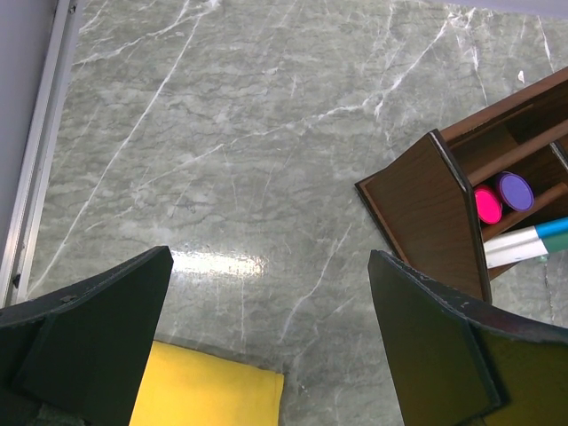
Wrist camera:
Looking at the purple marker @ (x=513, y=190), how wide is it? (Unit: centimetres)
2
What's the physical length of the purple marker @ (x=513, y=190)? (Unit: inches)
1
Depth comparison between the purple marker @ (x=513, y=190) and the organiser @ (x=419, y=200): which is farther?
organiser
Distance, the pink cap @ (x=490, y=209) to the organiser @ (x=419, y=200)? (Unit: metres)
0.05
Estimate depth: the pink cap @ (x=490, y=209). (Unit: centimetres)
24
